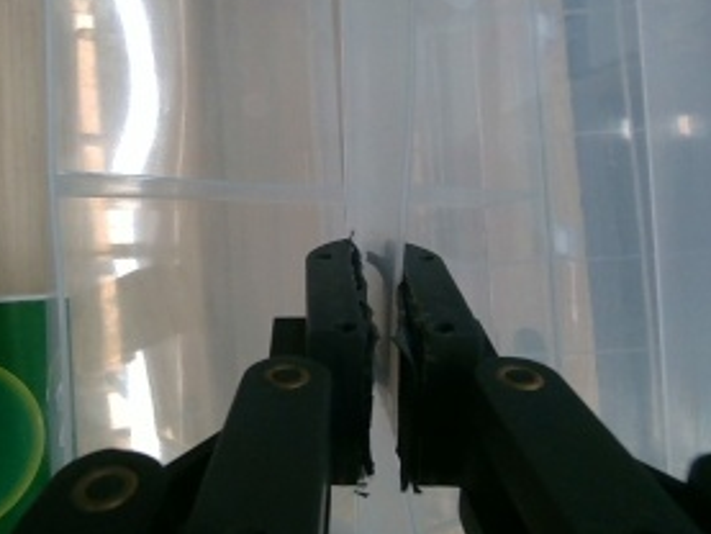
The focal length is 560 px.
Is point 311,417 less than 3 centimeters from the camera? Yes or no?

no

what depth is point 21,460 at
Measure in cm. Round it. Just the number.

17

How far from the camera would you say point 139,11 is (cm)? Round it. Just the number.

27

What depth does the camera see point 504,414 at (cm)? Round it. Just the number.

7

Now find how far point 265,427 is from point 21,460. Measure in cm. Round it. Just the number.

15

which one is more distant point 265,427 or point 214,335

point 214,335

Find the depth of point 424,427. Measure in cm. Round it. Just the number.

8

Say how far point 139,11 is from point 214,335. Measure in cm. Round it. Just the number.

17

